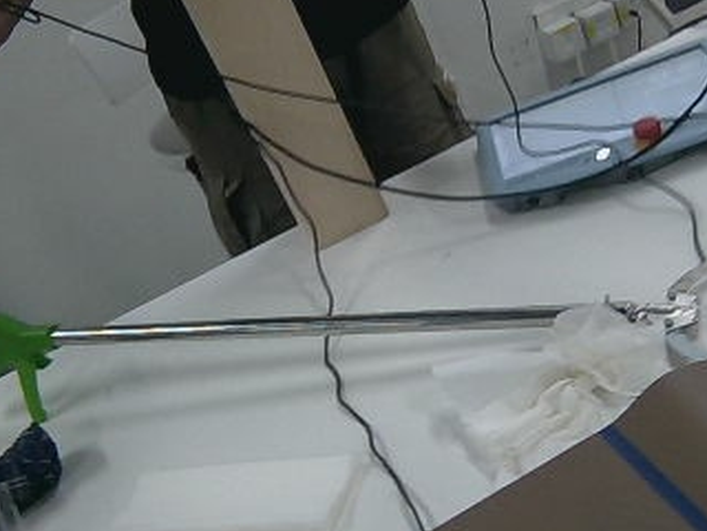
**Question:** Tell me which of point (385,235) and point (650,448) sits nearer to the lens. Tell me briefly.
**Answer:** Should be point (650,448).

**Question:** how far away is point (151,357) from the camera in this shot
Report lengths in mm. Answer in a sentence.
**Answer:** It's 1108 mm away.

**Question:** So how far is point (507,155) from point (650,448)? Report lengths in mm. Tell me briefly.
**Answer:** 594 mm

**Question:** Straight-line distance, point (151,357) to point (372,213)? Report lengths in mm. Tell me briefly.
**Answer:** Just about 284 mm.

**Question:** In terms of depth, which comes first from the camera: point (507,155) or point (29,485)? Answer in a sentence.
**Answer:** I'd say point (29,485).

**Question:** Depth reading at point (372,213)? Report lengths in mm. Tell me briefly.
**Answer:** Estimated at 1159 mm.

